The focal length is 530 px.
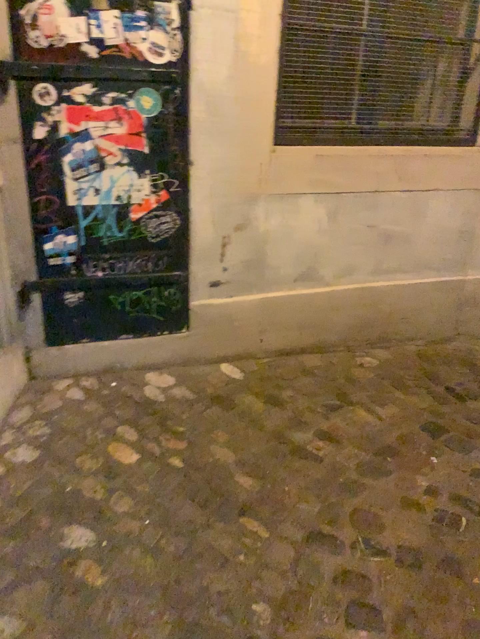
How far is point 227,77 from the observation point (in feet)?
6.40

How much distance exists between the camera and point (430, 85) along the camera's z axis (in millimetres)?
2465

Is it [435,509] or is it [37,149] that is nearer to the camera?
[435,509]

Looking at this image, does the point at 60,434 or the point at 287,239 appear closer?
the point at 60,434

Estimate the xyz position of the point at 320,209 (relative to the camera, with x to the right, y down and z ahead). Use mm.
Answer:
(348, -442, 2293)

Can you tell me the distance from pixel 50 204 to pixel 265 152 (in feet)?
2.77

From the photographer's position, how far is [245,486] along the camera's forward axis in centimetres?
172

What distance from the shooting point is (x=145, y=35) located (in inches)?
70.9

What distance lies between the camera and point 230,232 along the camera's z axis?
218 centimetres

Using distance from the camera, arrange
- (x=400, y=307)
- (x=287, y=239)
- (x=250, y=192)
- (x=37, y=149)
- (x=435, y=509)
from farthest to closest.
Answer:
(x=400, y=307)
(x=287, y=239)
(x=250, y=192)
(x=37, y=149)
(x=435, y=509)

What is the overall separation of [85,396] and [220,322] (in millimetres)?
638

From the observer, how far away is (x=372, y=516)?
162 cm

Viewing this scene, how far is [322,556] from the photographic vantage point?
148 cm

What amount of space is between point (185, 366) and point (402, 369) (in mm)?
1006

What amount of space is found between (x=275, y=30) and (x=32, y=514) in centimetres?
186

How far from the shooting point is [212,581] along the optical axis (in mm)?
1400

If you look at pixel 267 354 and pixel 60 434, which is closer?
pixel 60 434

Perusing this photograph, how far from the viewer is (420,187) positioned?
2424 mm

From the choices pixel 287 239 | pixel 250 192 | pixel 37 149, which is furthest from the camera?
pixel 287 239

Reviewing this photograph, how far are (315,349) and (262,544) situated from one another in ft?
3.82

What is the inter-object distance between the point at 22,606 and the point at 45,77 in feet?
5.12

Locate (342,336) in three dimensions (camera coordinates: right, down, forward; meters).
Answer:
(0.50, 0.12, 2.57)

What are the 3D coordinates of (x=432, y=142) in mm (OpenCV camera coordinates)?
(893, -787, 2463)
